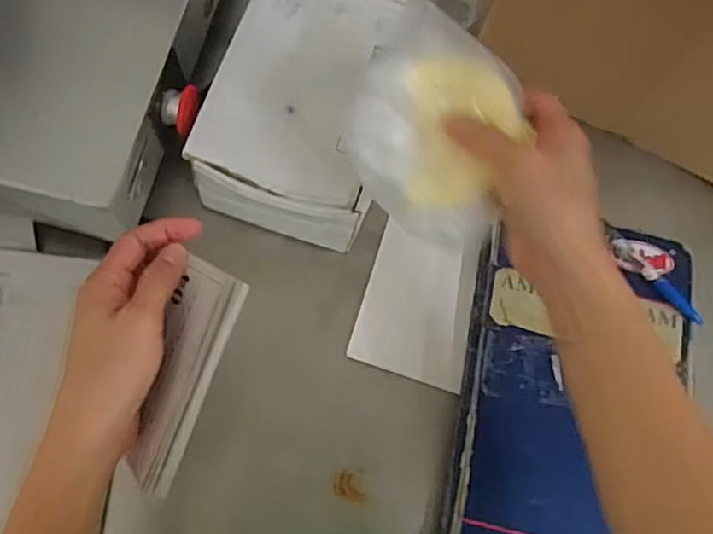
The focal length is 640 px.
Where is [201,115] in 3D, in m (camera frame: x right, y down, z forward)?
(-0.115, -0.112, 0.456)

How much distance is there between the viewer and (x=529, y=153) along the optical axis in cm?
33.7

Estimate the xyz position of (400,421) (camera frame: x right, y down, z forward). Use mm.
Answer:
(34, 122, 517)

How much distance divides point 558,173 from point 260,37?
0.858 ft

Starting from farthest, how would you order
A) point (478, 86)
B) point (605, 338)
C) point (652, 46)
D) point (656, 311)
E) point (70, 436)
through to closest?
point (656, 311) → point (652, 46) → point (478, 86) → point (605, 338) → point (70, 436)

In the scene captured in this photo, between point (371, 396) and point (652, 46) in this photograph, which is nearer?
point (652, 46)

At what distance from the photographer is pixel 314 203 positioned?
46.5 cm

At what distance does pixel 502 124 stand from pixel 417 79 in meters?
0.056

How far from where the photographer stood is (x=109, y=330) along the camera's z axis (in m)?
0.305

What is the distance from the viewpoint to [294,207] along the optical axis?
464mm

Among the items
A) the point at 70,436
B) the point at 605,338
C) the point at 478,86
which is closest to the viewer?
the point at 70,436

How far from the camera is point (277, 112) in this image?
470mm

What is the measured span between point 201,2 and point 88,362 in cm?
33.3

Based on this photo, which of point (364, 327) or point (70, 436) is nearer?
point (70, 436)

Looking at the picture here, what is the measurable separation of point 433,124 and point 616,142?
28.5 centimetres

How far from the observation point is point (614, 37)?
0.484 meters

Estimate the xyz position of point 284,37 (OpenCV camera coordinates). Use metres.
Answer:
(-0.056, -0.180, 0.484)

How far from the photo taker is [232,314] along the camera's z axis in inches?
12.40

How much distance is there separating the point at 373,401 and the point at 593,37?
0.332 meters

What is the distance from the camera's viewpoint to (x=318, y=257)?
1.767 feet

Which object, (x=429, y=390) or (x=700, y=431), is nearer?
(x=700, y=431)

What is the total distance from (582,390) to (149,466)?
8.56 inches

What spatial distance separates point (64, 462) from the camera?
28.4 cm
